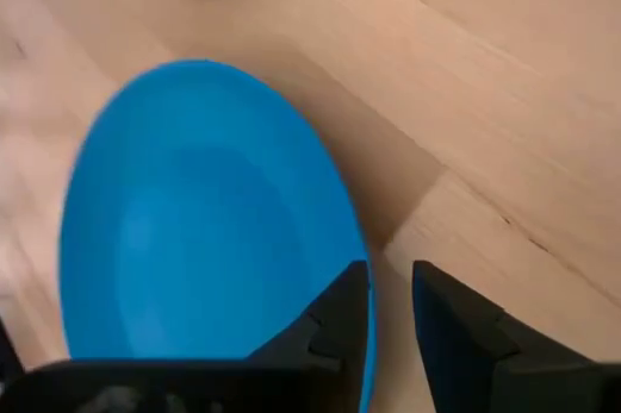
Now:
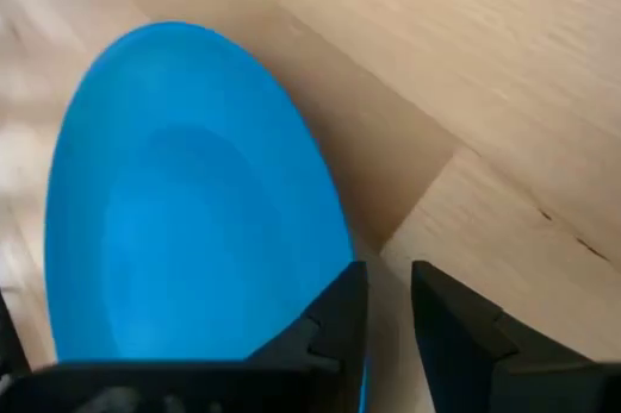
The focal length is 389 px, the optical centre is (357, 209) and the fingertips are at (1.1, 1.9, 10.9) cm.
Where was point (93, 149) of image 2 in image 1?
[114, 162]
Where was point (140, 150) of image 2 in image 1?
[162, 164]
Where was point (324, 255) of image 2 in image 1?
[336, 256]
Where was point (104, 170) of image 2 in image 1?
[123, 181]
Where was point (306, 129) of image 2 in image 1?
[325, 153]
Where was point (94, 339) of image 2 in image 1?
[108, 336]
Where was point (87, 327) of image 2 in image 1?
[101, 325]
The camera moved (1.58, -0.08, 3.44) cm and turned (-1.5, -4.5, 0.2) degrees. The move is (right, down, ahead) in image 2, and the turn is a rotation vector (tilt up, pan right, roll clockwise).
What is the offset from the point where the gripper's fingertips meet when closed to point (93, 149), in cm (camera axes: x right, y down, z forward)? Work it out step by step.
Match in image 1: (114, 162)
Lens distortion: small
Without the rotation = (114, 162) rotated by (1.5, 4.5, -0.2) degrees = (154, 155)
Disparity in x = 154 − 93 = 61 px
Pixels from centre = 154 − 357 = -203 px
Depth = (focal length × move right − pixels from centre × move ahead) / disparity = (389 × 1.58 − (-203) × 3.44) / 61 = (614.62 − (-698.32)) / 61 = 1312.94 / 61 = 21.5 cm
Right of the camera ≈ -14.8 cm
Down from the camera ≈ -3.4 cm
From the fingertips = (right, down, depth) − fingertips = (-14.8, -3.4, 21.5) − (1.1, 1.9, 10.9) = (-15.9, -5.3, 10.6) cm
Is that point where the fingertips would close? no
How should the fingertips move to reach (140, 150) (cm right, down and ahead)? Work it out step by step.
Match in image 1: (162, 164)
Lens distortion: small
Without the rotation = (162, 164) rotated by (1.5, 4.5, -0.2) degrees = (198, 156)
Disparity in x = 198 − 140 = 58 px
Pixels from centre = 198 − 357 = -159 px
Depth = (focal length × move right − pixels from centre × move ahead) / disparity = (389 × 1.58 − (-159) × 3.44) / 58 = (614.62 − (-546.96)) / 58 = 1161.58 / 58 = 20.0 cm
Right of the camera ≈ -11.3 cm
Down from the camera ≈ -3.1 cm
From the fingertips = (right, down, depth) − fingertips = (-11.3, -3.1, 20.0) − (1.1, 1.9, 10.9) = (-12.4, -5.0, 9.1) cm
Is that point where the fingertips would close? no
